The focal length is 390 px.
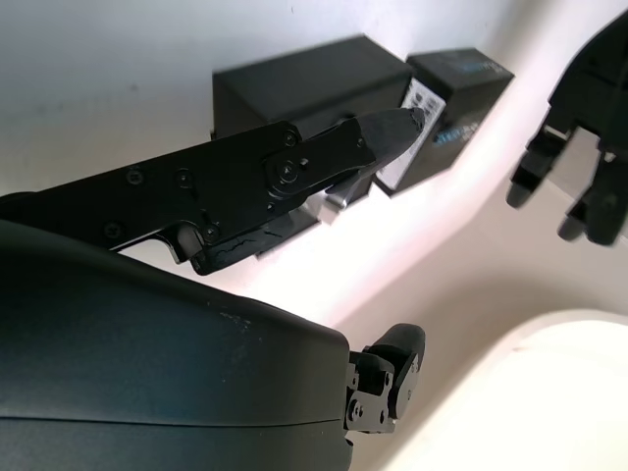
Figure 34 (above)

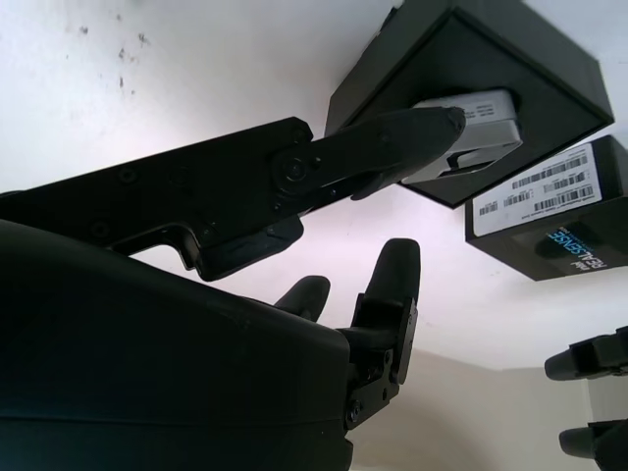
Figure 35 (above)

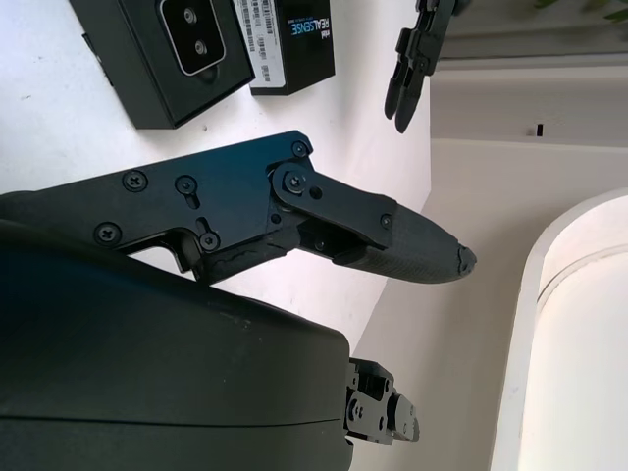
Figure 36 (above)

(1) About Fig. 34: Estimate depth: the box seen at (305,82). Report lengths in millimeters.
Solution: 156 mm
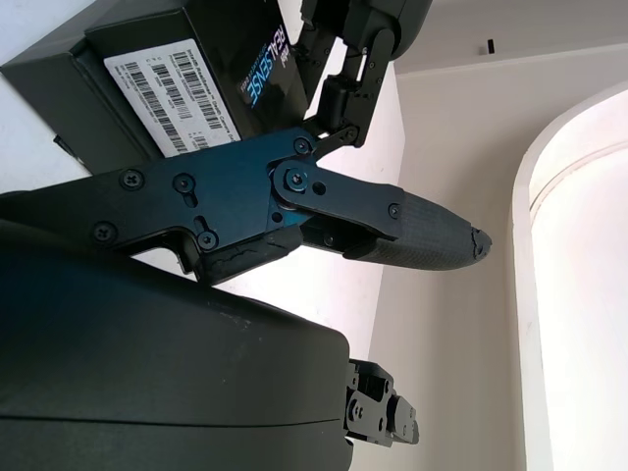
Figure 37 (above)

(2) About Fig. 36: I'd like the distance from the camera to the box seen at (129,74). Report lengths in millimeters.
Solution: 217 mm
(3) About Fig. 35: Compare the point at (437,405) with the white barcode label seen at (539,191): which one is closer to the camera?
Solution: the white barcode label seen at (539,191)
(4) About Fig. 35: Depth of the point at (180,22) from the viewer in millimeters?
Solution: 177 mm
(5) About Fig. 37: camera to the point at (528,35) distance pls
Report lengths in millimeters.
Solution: 1243 mm
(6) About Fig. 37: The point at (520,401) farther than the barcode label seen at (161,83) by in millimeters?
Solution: 460 mm
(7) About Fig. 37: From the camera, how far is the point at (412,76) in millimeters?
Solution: 1342 mm
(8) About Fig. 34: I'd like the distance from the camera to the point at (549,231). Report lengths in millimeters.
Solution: 1167 mm
